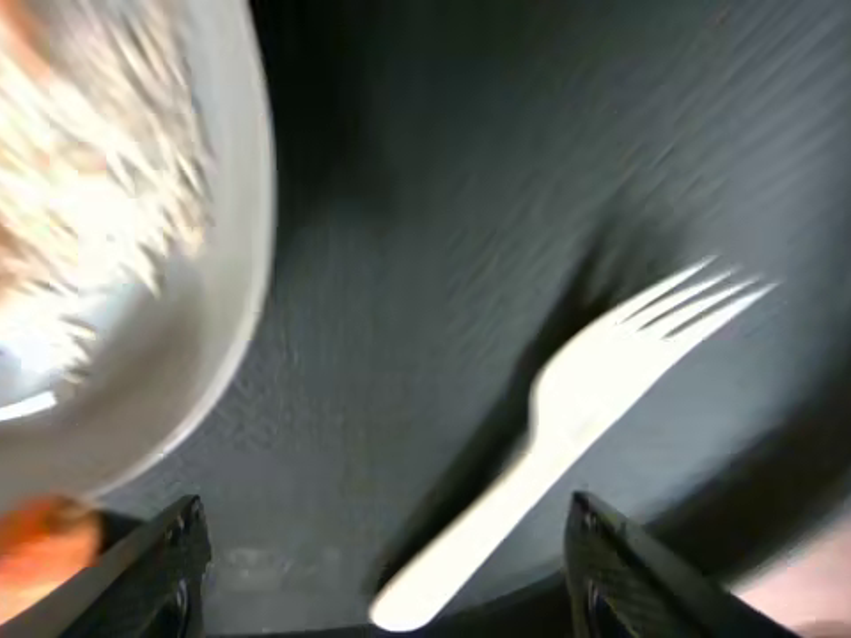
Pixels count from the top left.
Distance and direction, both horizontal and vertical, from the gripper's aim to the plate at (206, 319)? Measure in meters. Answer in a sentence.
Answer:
To face the plate at (206, 319) head-on, the hand should translate 0.037 meters to the left and 0.021 meters up.
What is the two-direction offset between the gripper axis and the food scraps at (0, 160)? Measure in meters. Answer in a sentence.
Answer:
The end effector points straight at the food scraps at (0, 160) after shifting 0.065 meters to the left and 0.054 meters up.
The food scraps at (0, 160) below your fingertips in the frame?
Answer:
No.
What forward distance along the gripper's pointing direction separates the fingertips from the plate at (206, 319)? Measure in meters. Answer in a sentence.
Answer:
To be level with the plate at (206, 319), the gripper must still advance 0.034 meters.
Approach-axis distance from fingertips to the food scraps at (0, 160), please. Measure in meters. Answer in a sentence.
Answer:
In the gripper's forward direction, the gap from the tips to the food scraps at (0, 160) measures 0.027 meters.
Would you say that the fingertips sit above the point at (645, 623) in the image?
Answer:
Yes.
